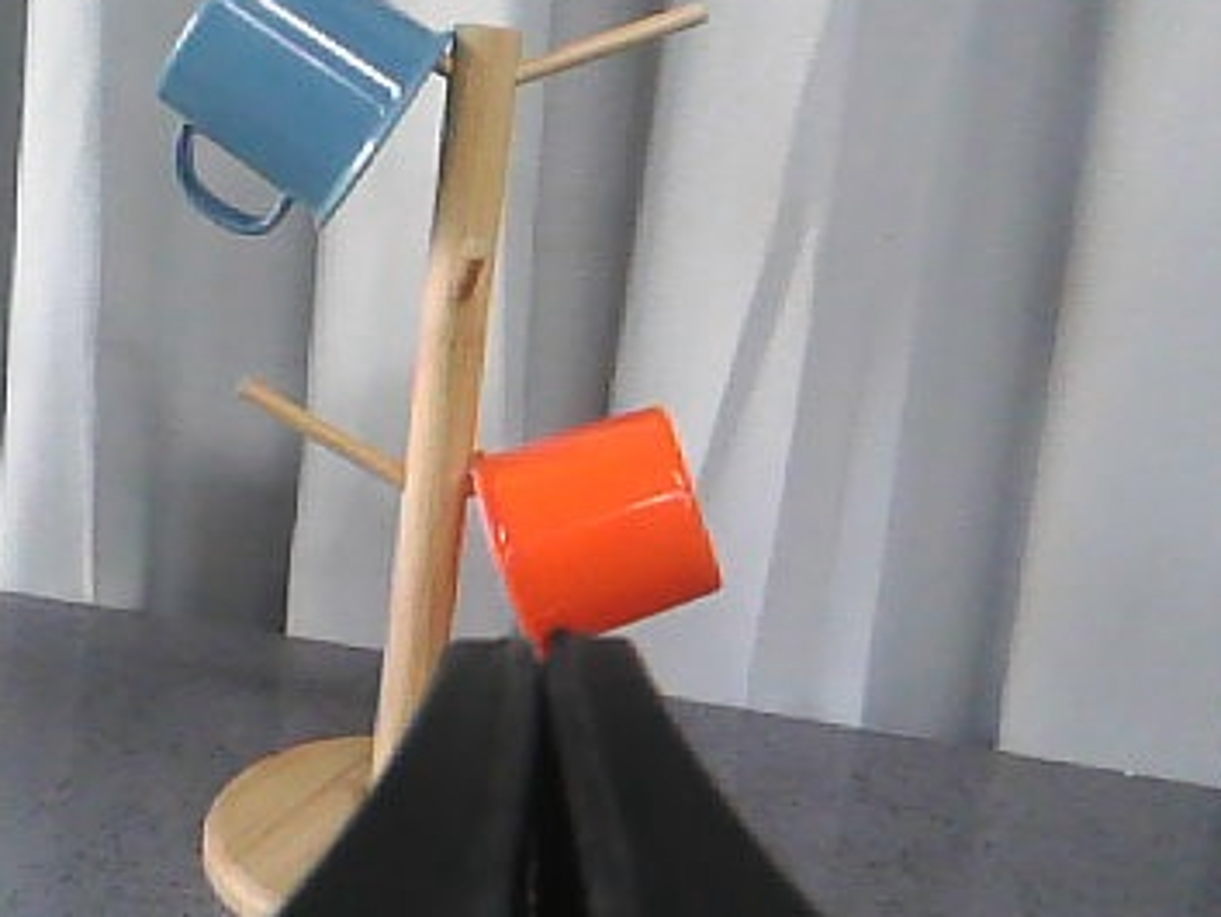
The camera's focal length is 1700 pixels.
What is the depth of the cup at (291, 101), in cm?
49.6
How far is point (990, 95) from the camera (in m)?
0.68
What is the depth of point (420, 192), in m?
0.70
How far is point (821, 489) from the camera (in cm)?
71.5
